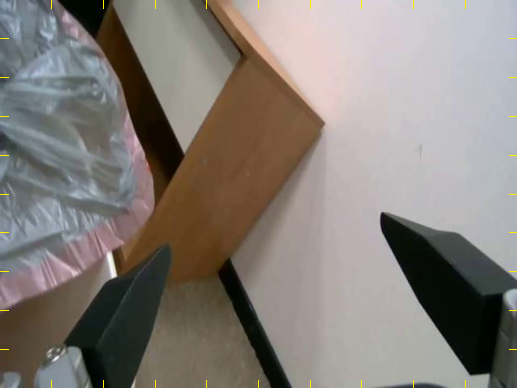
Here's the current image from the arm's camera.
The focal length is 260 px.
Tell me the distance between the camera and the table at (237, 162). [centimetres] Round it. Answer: 49
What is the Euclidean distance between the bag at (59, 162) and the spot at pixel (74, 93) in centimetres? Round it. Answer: 5
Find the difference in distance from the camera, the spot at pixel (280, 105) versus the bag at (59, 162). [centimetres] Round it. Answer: 25
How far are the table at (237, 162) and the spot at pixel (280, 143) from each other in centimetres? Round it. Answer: 11
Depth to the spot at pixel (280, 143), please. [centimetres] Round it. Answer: 54
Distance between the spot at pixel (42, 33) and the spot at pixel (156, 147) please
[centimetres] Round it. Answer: 54
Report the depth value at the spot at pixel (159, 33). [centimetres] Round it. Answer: 45
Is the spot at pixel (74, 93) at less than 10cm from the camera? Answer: Nope
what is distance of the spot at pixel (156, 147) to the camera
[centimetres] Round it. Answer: 77
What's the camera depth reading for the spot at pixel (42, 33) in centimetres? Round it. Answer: 23
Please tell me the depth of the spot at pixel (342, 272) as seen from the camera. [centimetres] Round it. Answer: 58
